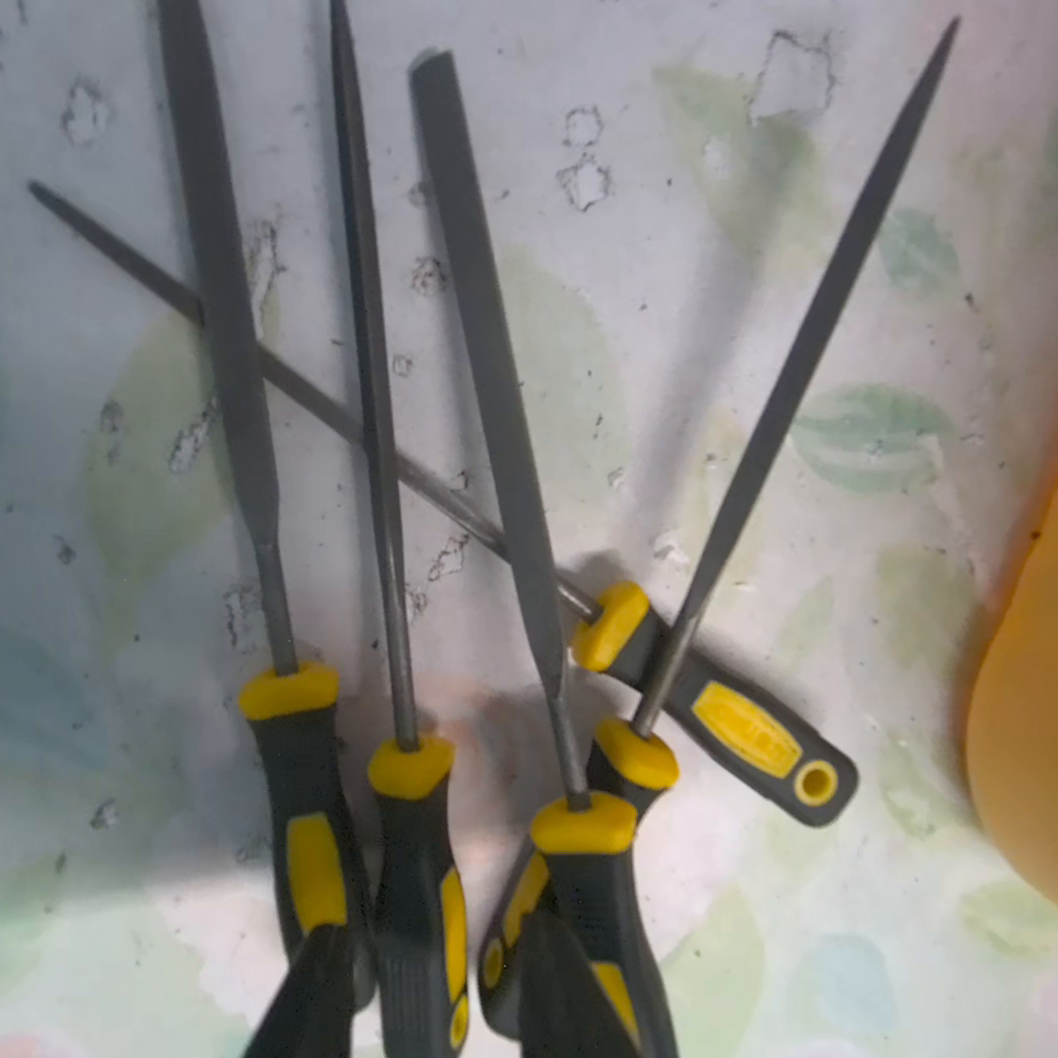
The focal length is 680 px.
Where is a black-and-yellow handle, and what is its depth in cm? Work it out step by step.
Location: (420, 892)
Endpoints: (374, 913), (464, 909)
Span in pixels = √((464 − 374)² + (913 − 909)²) = 90 px
Actual span ≈ 1.6 cm
Distance = focal length × actual span ÷ span in pixels = 680 × 1.6 ÷ 90 = 12.1 cm
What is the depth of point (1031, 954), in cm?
15.8
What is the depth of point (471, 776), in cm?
12.9
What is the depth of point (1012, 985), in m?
0.159
